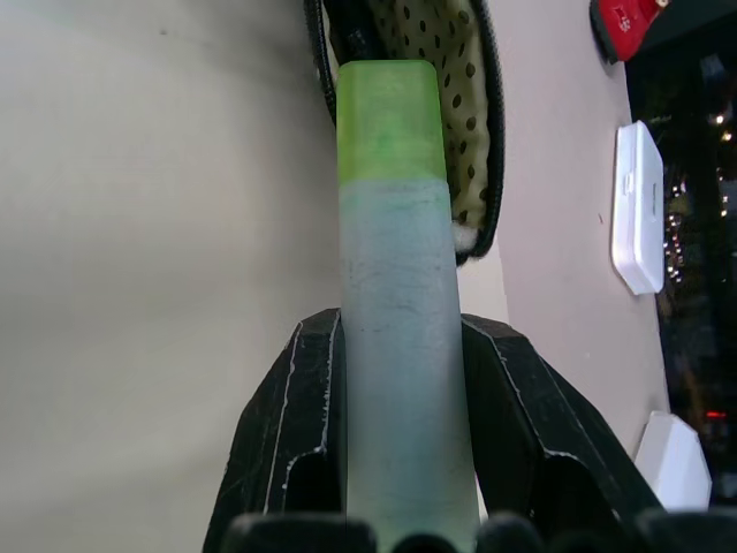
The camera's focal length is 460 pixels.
Operator: Quick one: depth of the spot at column 343, row 153? Answer in cm. Digits only.
Robot: 10.2
Operator: Which is closer to where the photo was taken from, the spot at column 325, row 386 or the spot at column 614, row 244?
Robot: spot at column 325, row 386
Operator: If I'm looking through this camera, how far away is the spot at column 183, row 31? Answer in cm. Digits only.
Robot: 15.9
Operator: Does the spot at column 489, row 148 or the spot at column 430, row 509 sit farther from the camera?
Robot: spot at column 489, row 148
Operator: How distant is the spot at column 430, row 509 from the spot at column 614, row 244? Answer in cm. Digits only.
Robot: 49.3
Operator: Need depth of the spot at column 306, row 409 from the camera. Answer in cm. Digits only.
Robot: 6.3
